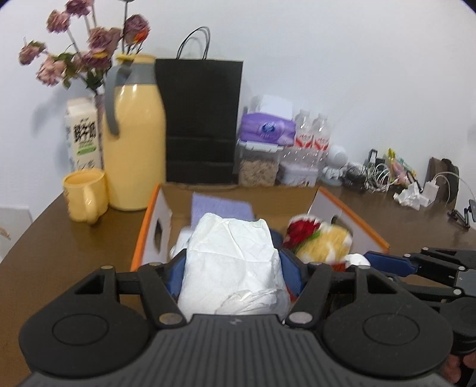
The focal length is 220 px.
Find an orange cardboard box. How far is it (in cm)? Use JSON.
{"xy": [148, 226], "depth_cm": 27.0}
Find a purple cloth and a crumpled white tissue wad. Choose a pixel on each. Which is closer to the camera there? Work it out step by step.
Purple cloth: pixel (220, 208), depth ≈ 33.8 cm
Crumpled white tissue wad: pixel (230, 268), depth ≈ 13.0 cm
Compare the depths: 13.0 < 33.8
Answer: crumpled white tissue wad
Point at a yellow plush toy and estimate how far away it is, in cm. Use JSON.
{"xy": [330, 247], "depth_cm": 29.0}
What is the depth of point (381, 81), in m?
0.633
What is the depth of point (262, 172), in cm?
57.4
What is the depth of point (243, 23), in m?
0.503
